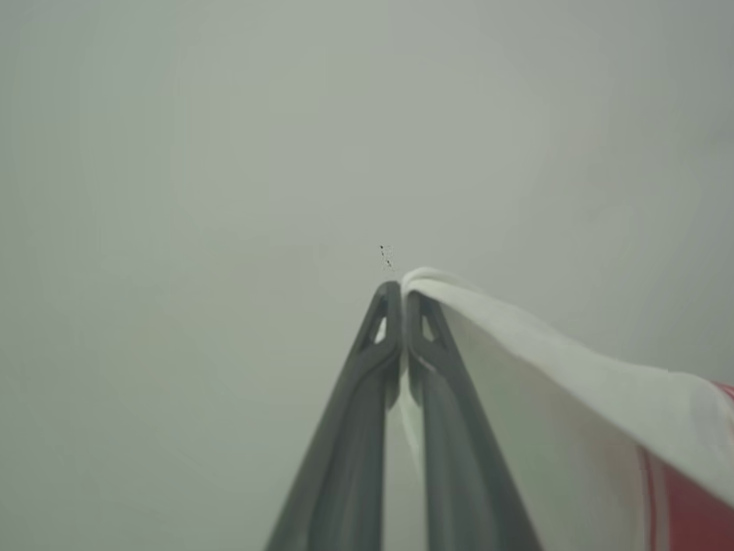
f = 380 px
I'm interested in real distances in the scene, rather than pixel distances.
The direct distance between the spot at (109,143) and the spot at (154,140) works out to 0.04 meters.
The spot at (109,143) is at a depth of 0.35 meters.
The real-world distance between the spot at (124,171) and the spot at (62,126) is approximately 0.06 meters.
